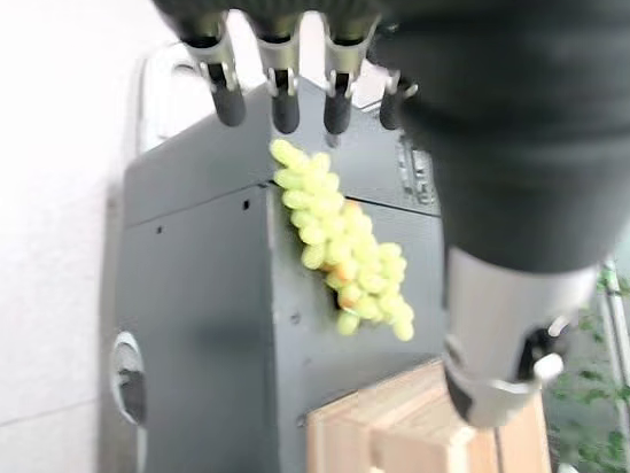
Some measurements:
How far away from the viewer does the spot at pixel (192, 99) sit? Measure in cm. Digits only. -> 82.6
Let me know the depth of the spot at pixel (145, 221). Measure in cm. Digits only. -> 53.9
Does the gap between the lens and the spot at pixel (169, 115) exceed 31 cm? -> yes
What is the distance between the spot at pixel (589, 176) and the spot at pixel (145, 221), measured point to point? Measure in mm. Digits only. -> 566
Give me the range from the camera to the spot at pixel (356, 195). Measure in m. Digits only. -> 0.472
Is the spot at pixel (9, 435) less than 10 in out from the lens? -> no
